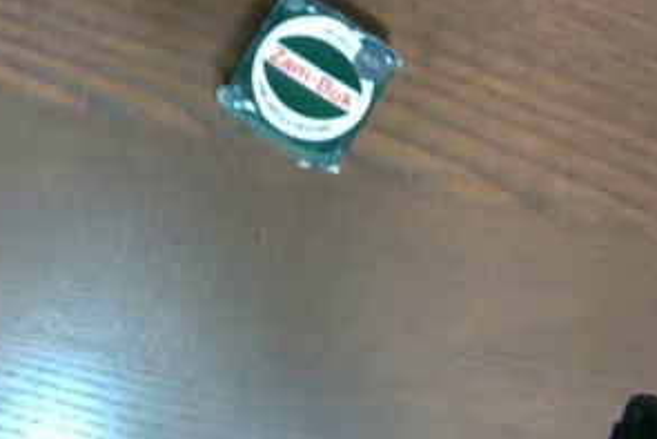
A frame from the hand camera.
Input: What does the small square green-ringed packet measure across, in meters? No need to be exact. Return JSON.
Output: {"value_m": 0.06}
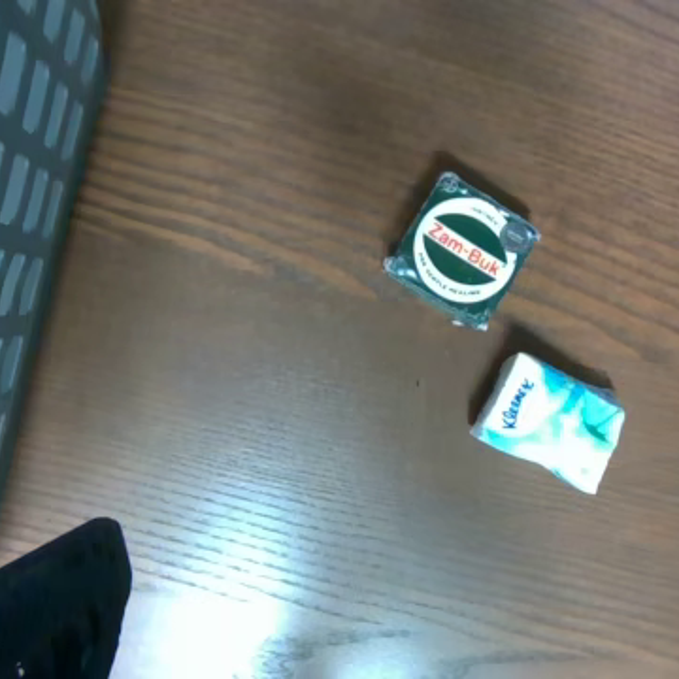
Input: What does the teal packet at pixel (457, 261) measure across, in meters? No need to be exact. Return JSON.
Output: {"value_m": 0.06}
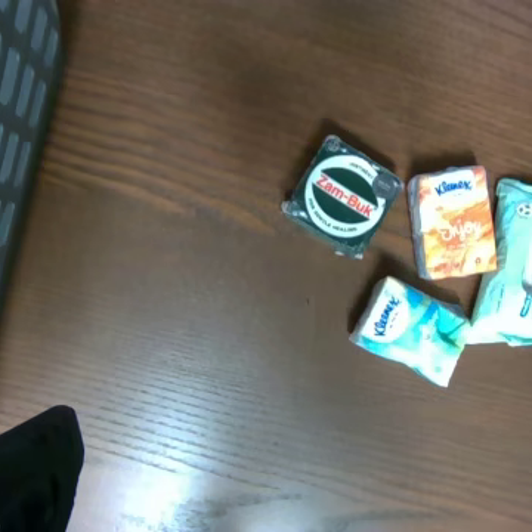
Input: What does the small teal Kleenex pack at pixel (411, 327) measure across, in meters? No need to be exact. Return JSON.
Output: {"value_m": 0.05}
